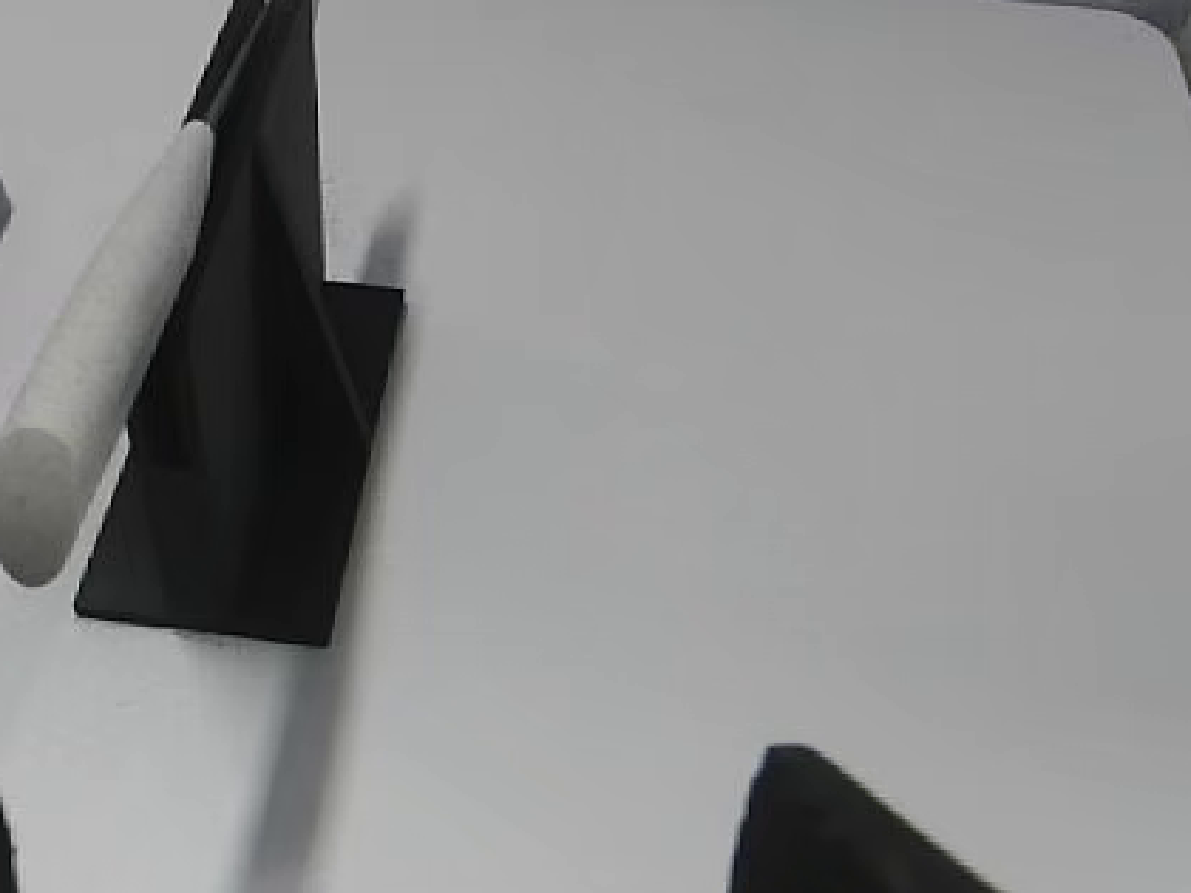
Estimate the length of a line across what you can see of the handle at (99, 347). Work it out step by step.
Actual size ≈ 2.1 cm
Opposite edges: (52, 327), (146, 367)
Size in the image = sqrt((146 - 52)^2 + (367 - 327)^2) = 102 px
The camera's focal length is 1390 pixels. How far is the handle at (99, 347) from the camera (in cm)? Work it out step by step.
Distance from the camera = focal length * actual size / size in the image = 1390 * 2.1 / 102 = 28.6 cm
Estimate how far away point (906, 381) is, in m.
0.497
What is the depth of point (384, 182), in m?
0.558
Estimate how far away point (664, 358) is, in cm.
50.2
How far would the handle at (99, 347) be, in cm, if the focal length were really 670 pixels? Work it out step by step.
Distance from the camera = focal length * actual size / size in the image = 670 * 2.1 / 102 = 13.8 cm
